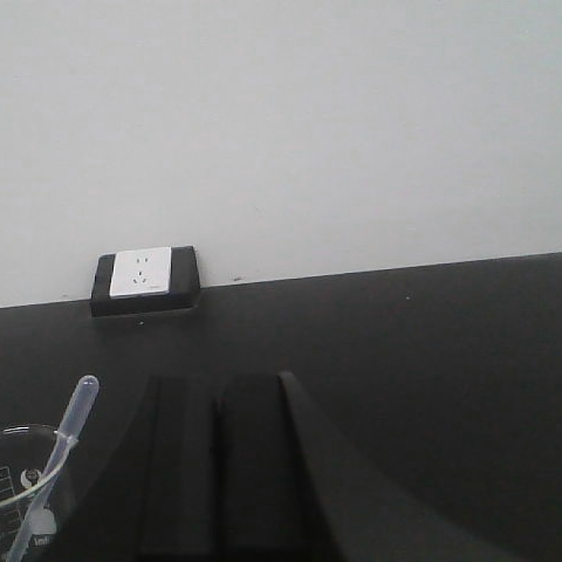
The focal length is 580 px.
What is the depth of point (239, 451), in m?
0.092
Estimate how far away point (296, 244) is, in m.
0.866
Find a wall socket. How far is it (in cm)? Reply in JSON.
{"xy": [142, 272], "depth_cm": 84.3}
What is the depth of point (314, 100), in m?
0.808
